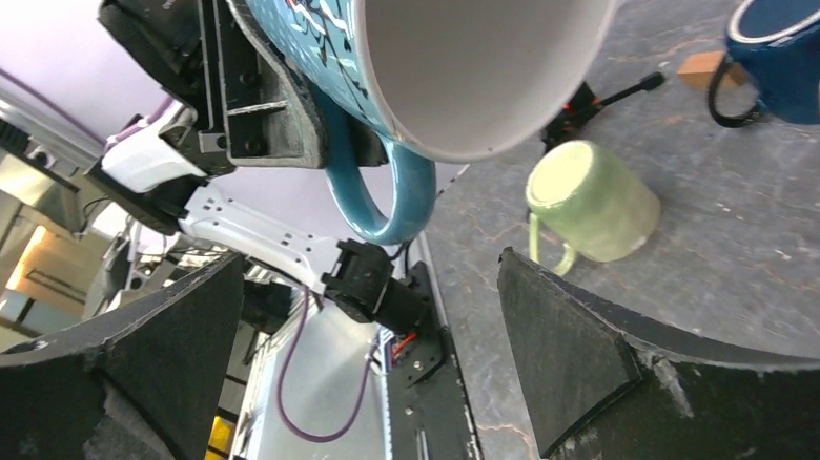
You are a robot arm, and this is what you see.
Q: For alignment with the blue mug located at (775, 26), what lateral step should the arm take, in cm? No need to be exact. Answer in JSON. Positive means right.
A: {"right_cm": 28}
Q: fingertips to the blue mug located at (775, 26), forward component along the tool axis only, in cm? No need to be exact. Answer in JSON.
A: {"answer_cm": 21}
